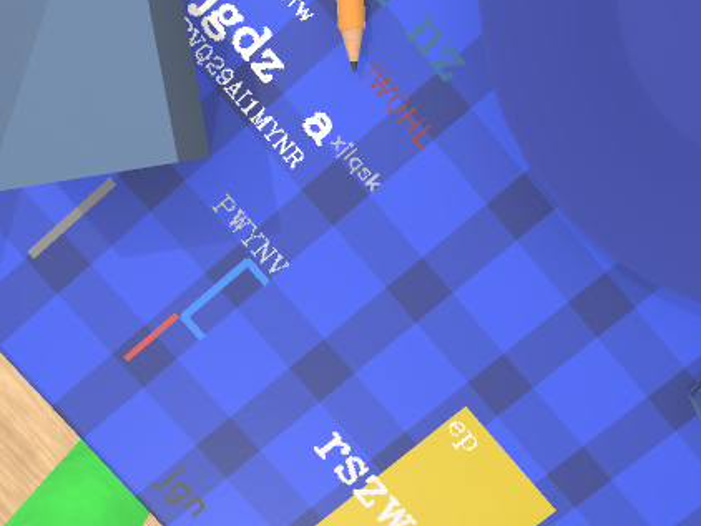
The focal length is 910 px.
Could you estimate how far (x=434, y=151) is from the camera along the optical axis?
1.135 feet

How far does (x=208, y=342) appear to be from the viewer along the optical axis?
1.175 ft

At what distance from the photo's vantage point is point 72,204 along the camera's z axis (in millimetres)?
351

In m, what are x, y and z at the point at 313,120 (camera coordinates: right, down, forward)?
(-0.014, -0.054, 0.345)

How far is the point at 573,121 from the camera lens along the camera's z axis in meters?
0.33

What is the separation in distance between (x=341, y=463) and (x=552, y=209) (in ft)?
0.43

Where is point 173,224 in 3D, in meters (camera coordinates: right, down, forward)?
(-0.069, -0.015, 0.351)

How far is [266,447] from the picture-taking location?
1.196 feet

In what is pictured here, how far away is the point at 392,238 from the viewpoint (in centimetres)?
35.1

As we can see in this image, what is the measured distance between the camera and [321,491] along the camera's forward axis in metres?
0.37

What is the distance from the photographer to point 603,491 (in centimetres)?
36.6
